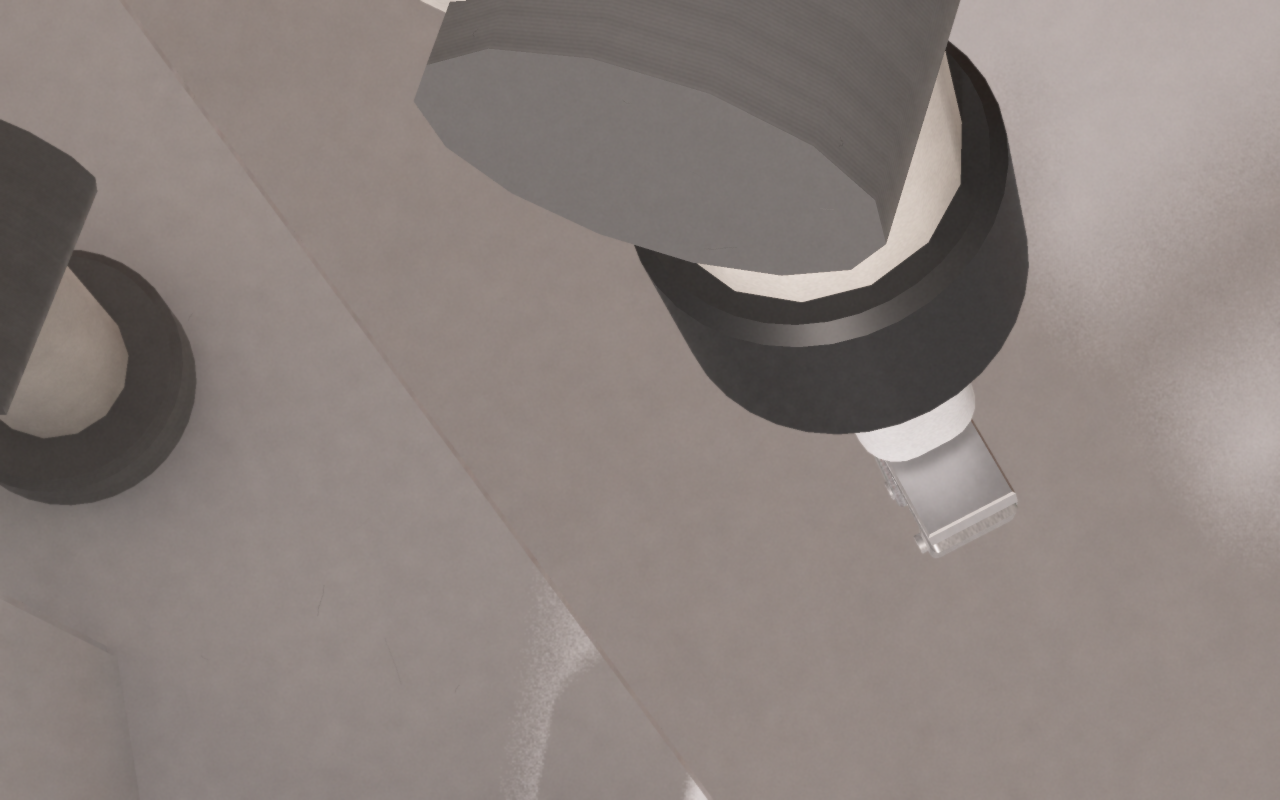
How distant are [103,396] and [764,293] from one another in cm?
46.5

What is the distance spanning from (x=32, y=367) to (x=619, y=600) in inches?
33.83

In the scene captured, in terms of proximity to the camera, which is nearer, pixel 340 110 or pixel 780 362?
pixel 780 362

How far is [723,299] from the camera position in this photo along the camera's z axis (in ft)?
1.224

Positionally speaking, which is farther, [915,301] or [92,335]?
[92,335]

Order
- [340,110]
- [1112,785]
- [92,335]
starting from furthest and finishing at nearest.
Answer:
1. [340,110]
2. [1112,785]
3. [92,335]

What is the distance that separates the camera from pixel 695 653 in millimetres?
1518

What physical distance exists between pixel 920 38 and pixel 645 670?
4.085 ft

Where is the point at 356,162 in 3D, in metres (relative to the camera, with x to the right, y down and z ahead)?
(-0.223, -0.187, 1.607)

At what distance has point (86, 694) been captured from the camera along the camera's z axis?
736mm

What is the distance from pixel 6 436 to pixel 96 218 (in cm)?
10.8

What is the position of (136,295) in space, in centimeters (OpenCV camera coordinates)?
(-19.8, -4.1, 80.0)

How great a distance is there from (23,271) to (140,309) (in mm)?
159

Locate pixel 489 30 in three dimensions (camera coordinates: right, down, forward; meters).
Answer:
(-0.021, -0.051, 0.284)

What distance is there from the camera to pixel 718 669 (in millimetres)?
1515

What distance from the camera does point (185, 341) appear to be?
815 millimetres

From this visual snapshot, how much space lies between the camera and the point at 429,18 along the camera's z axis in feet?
5.371

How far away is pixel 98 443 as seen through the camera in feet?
2.578

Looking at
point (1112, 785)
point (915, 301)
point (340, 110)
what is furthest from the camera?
point (340, 110)

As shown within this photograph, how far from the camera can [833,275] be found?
0.361m

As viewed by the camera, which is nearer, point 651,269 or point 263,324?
point 651,269

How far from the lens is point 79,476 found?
0.783 m

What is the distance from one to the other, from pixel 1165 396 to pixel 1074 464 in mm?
91
